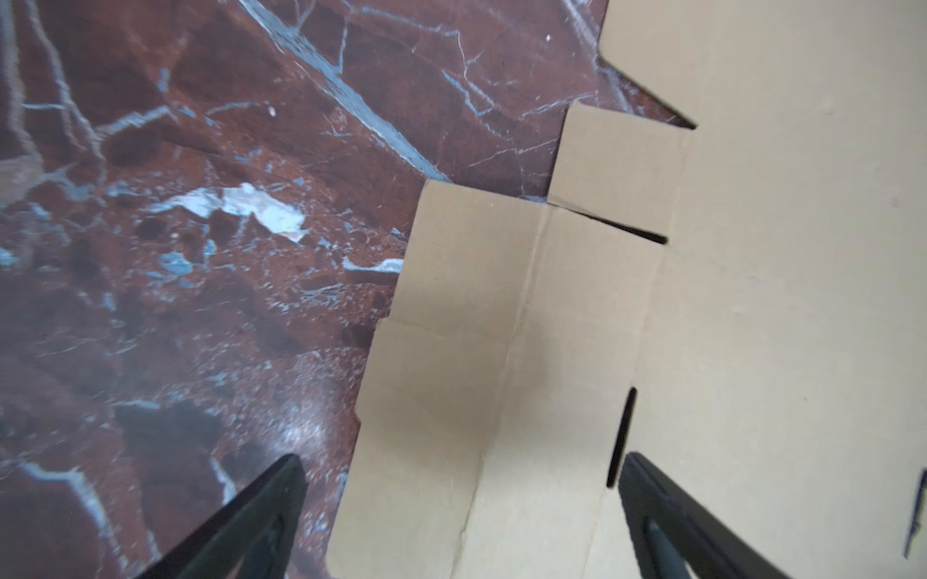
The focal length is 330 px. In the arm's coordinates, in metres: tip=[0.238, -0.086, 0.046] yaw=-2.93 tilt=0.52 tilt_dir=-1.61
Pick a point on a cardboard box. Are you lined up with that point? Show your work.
Cardboard box: at (761, 322)
Where the gripper would land: (448, 422)
Offset right in the image ≈ 0.141 m
Offset up in the image ≈ 0.036 m
Image right, in the arm's axes = (cos(yaw), sin(yaw)) = (cos(-2.93), sin(-2.93)) = (-0.978, -0.210)
Image up, in the arm's axes = (-sin(yaw), cos(yaw)) = (0.210, -0.978)
Move = offset right · image right + offset up · image up = 0.141 · (-0.978, -0.210) + 0.036 · (0.210, -0.978) = (-0.130, -0.065) m
Target = tip + move = (0.238, -0.086) + (-0.130, -0.065) = (0.108, -0.151) m
Length of the move = √((-0.130)² + (-0.065)²) = 0.145 m
Lined up (within 0.02 m)? 0.145 ≥ 0.02, so no
